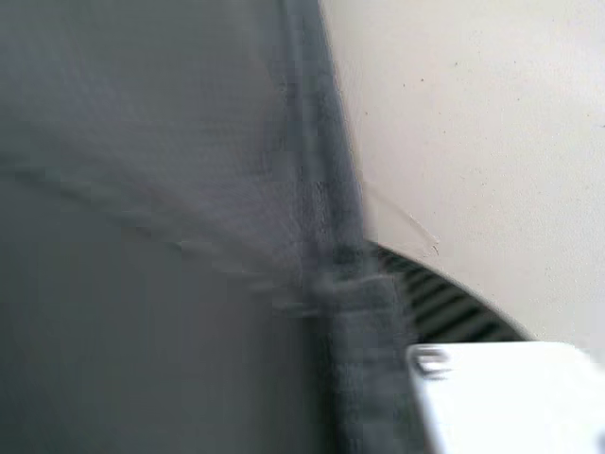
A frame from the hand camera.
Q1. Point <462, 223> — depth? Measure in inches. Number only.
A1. 5.1

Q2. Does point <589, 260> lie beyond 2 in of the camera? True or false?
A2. true

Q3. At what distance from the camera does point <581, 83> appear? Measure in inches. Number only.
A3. 4.7

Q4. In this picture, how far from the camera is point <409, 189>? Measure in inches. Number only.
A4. 5.6

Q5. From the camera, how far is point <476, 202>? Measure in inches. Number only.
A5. 5.0

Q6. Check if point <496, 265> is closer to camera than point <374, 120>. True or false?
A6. true

